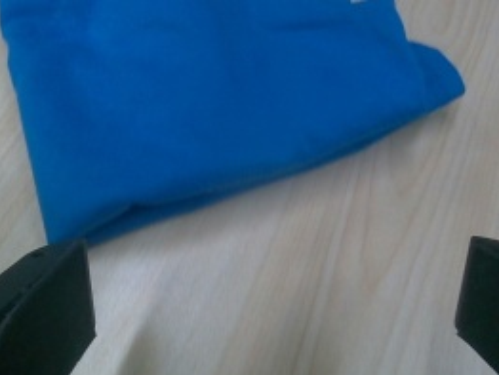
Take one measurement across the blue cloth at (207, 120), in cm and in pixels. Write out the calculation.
Real size ≈ 14.2 cm
Endpoints: (23, 120), (410, 120)
Size in pixels = 410 − 23 = 387 px
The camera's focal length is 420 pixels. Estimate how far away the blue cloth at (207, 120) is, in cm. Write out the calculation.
Depth = focal length × real size / size in pixels = 420 × 14.2 / 387 = 15.4 cm
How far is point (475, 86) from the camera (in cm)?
18.0
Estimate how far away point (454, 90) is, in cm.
16.4
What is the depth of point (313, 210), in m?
0.149
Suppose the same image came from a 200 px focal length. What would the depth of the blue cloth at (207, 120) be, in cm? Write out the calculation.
Depth = focal length × real size / size in pixels = 200 × 14.2 / 387 = 7.3 cm
